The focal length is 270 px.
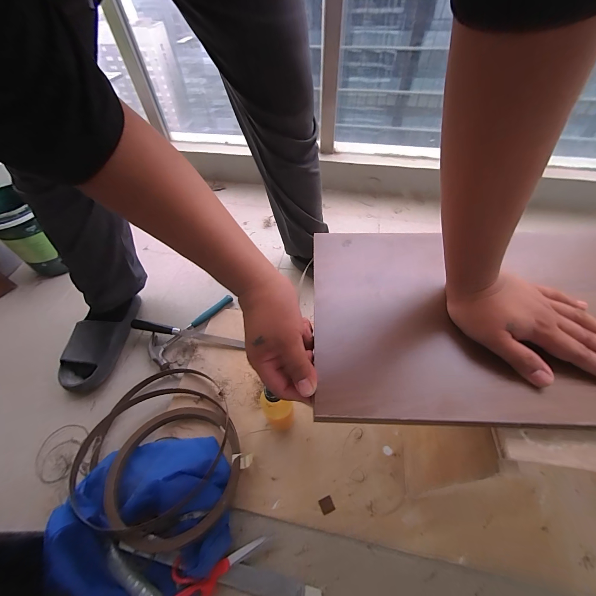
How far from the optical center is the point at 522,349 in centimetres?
26.7

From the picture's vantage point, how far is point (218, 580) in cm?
42.5

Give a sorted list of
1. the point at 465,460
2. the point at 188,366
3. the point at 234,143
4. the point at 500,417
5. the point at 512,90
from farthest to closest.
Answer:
the point at 234,143, the point at 188,366, the point at 465,460, the point at 500,417, the point at 512,90

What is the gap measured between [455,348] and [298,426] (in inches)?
15.02

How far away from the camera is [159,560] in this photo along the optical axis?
432mm

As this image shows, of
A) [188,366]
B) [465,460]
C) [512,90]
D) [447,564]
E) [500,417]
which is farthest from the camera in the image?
[188,366]

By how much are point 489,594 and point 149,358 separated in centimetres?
77.1

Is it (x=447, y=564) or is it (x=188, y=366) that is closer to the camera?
(x=447, y=564)

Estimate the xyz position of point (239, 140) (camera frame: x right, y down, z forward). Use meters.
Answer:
(-0.231, -0.621, 1.073)

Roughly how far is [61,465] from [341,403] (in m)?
0.620

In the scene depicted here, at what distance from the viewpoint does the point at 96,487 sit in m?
0.471

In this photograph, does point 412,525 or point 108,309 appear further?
point 108,309

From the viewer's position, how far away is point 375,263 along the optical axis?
377 mm

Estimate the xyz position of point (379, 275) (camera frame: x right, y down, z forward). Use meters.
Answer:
(0.109, -0.030, 0.363)

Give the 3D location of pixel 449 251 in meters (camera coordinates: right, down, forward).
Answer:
(0.166, -0.051, 0.297)

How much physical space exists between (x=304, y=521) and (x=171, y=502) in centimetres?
22.8

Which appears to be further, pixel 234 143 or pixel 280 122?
pixel 234 143

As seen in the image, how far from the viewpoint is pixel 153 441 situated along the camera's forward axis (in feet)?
1.797

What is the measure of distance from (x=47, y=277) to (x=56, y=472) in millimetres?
596

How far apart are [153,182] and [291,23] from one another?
0.318 m

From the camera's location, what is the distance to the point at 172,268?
96.3 cm

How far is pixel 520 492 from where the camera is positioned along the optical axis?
1.581 ft

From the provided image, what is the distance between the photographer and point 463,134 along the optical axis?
0.773 ft
